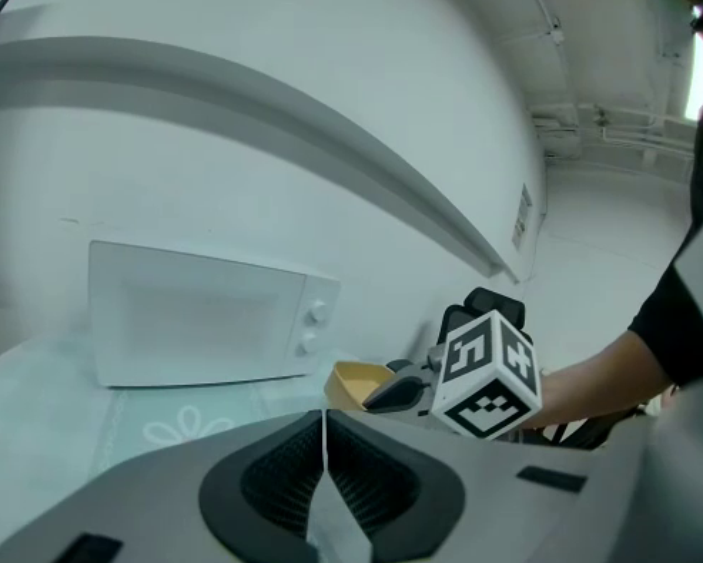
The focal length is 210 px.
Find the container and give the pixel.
<355, 381>
